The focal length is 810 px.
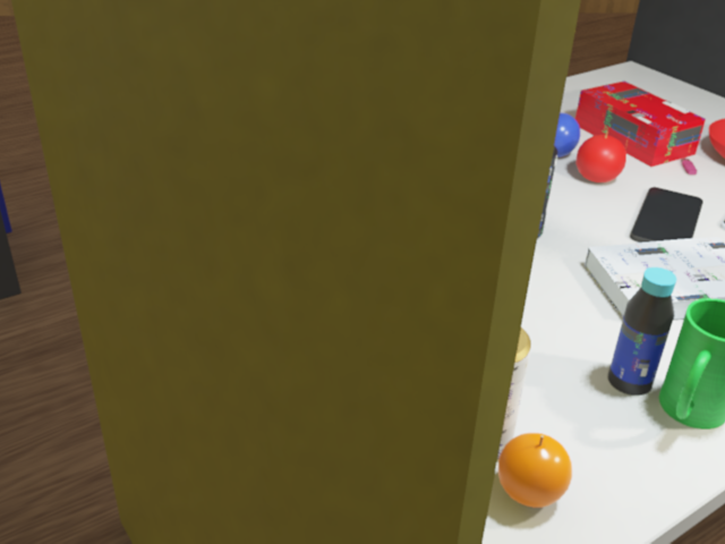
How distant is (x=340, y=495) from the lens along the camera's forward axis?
21.64 inches

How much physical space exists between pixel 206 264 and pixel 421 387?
0.28 m

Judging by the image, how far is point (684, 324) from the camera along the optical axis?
736 mm

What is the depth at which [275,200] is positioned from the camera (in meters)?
0.49

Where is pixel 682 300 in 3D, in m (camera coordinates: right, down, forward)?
(0.354, 0.032, 0.886)

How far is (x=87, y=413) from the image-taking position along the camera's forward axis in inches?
65.25

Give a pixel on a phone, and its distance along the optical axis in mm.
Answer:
[666, 217], 1079 mm

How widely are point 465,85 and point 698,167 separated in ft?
3.38

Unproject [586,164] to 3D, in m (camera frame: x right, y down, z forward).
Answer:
(0.319, -0.153, 1.144)

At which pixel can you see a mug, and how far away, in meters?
(709, 363), 0.720 meters

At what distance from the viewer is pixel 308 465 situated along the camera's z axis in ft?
1.91

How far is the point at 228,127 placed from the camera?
1.710 ft

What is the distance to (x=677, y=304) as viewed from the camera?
0.89 m

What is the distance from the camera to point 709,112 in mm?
1406
